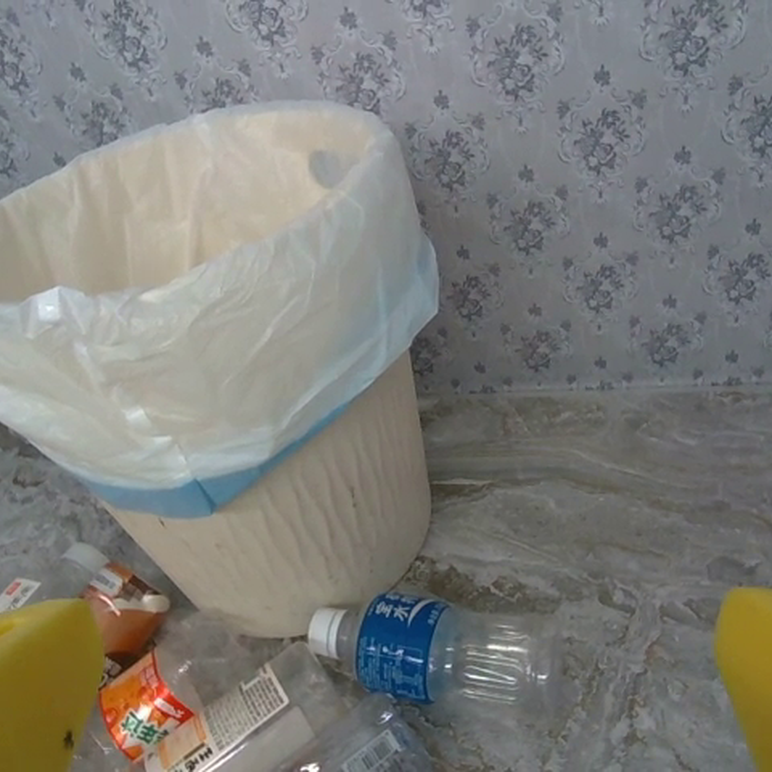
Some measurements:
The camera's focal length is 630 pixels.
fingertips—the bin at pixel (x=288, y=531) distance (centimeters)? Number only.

29.3

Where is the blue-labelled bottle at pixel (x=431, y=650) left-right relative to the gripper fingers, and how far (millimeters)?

right: 18

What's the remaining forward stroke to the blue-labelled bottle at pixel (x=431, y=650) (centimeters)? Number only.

19.6

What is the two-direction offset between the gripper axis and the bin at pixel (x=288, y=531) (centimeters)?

left: 6.7, down: 16.6

